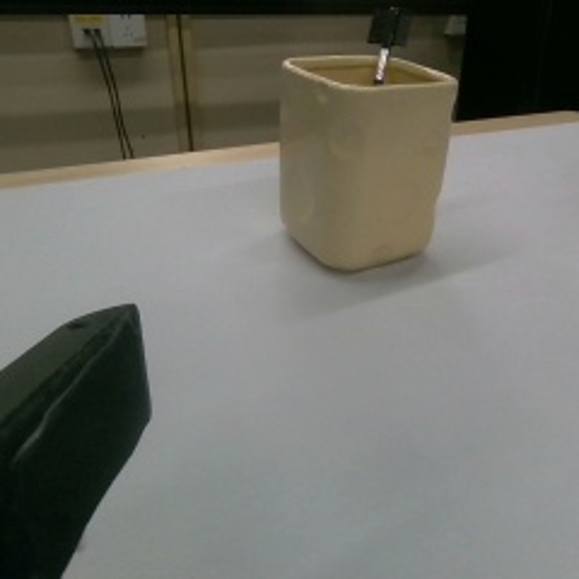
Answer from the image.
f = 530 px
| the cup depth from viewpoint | 263 millimeters |
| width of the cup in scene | 96 millimeters |
